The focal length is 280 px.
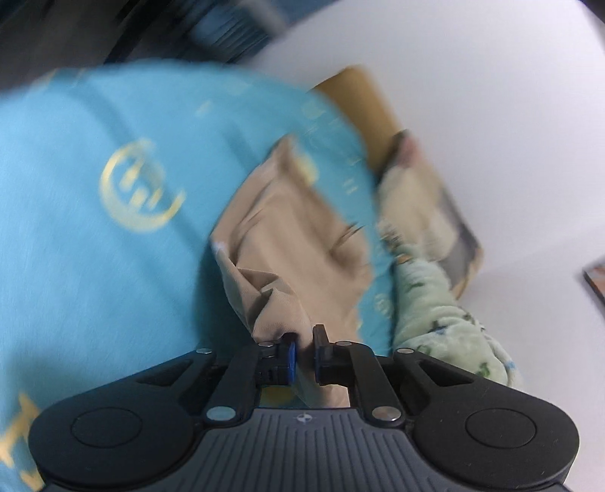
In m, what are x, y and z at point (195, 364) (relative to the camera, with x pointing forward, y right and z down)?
(0.083, -0.036, 0.033)

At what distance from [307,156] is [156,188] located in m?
0.360

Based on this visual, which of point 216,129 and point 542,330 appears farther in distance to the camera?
point 542,330

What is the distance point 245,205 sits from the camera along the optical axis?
0.927ft

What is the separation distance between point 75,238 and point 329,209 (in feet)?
1.037

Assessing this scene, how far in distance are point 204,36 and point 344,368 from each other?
0.976m

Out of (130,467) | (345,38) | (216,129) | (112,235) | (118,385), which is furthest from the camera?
(345,38)

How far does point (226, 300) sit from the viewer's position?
23.0 cm

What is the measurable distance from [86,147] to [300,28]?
3.865ft

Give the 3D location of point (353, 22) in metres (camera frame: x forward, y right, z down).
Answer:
(0.830, 0.192, -0.982)

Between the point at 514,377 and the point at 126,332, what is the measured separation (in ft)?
2.226

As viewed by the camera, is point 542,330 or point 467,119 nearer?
point 542,330

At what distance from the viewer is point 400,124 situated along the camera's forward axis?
99.7 cm

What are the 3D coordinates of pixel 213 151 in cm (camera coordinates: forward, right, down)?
(28.7, -10.4, -12.4)

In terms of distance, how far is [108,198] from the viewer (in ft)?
0.545

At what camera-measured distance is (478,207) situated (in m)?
1.063

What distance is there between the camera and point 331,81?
0.875 meters

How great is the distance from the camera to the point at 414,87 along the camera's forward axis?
90.7 cm

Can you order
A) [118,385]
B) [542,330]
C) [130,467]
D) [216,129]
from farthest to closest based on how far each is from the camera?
[542,330] → [216,129] → [118,385] → [130,467]

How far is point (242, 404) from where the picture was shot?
63 mm

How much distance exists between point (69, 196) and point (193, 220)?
0.373 feet

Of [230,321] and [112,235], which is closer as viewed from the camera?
[112,235]

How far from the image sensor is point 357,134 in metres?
0.930
